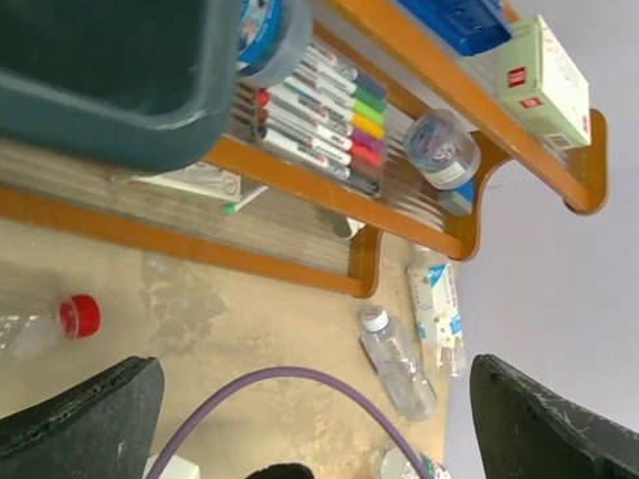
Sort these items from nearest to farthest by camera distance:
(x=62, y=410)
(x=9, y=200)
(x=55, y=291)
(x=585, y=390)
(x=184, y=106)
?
(x=62, y=410), (x=184, y=106), (x=9, y=200), (x=55, y=291), (x=585, y=390)

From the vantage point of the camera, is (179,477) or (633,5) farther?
(633,5)

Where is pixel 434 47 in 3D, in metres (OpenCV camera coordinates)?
(0.066, -0.108, 0.324)

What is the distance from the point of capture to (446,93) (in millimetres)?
341

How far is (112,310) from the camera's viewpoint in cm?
48.0

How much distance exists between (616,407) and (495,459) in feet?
2.57

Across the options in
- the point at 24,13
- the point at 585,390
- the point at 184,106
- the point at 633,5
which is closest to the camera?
the point at 184,106

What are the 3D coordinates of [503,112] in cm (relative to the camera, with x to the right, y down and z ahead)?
(12.8, -8.8, 39.3)

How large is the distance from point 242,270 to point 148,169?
45.8 centimetres

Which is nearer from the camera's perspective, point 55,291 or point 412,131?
point 55,291

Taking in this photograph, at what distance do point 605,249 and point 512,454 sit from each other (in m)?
0.84

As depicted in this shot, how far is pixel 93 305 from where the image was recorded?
16.74 inches

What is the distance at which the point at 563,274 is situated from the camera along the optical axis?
874 millimetres

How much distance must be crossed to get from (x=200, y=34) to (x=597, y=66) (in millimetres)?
577

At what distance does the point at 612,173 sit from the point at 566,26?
1.342ft

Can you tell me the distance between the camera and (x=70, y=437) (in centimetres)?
9.7

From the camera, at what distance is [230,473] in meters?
0.56

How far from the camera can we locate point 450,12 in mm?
326

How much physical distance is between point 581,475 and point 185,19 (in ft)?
0.42

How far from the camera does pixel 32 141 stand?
108mm

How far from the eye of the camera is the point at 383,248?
78.7cm

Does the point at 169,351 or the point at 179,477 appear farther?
the point at 169,351

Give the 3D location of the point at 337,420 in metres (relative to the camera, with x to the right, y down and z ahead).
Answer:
(0.023, 0.225, 0.689)
